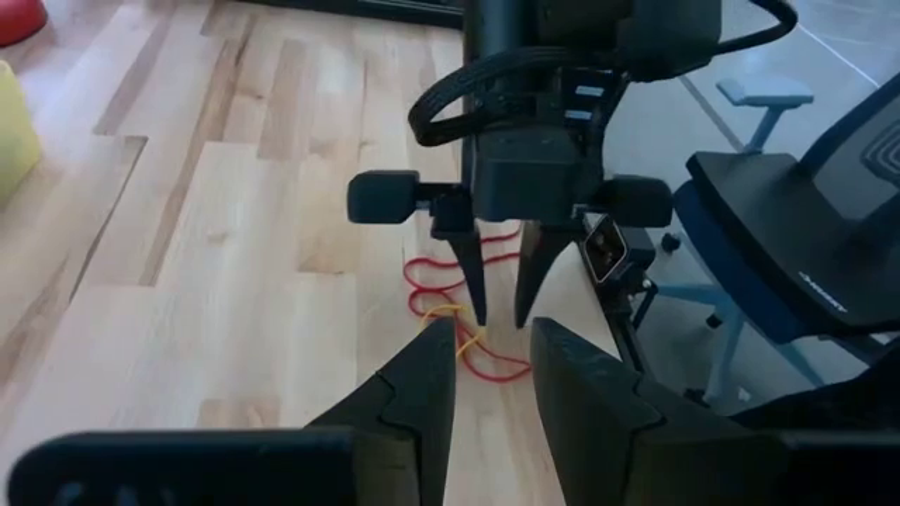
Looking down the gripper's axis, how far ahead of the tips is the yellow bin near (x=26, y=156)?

Estimated 0.239m.

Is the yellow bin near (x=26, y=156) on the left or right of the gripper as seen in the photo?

Hmm, left.

